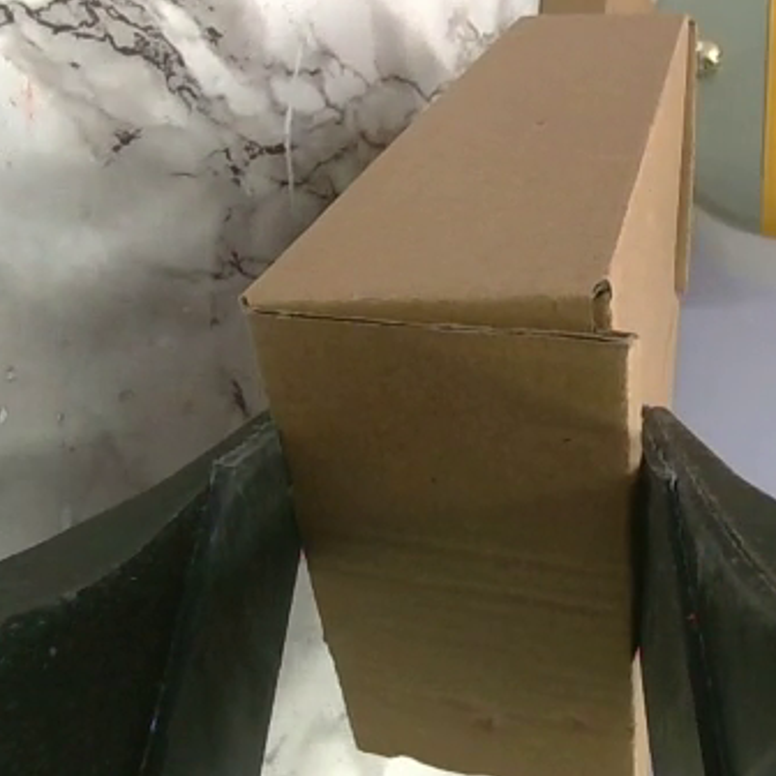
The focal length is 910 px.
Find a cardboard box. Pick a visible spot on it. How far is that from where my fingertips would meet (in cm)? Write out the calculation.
Where the fingertips would meet: pixel (465, 425), depth ≈ 14.9 cm
Cardboard box: pixel (467, 324), depth ≈ 11.1 cm
Ahead = object depth − fingertip depth = 11.1 − 14.9 = -3.8 cm
Right of the fingertips ≈ 0.2 cm
Down from the fingertips ≈ -1.7 cm
Straight-line distance = √(ahead² + right² + down²) = √((-3.8)² + 0.2² + (-1.7)²) = 4.2 cm
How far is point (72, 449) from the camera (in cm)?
15.4
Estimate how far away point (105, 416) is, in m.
0.161
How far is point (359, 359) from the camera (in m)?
0.116
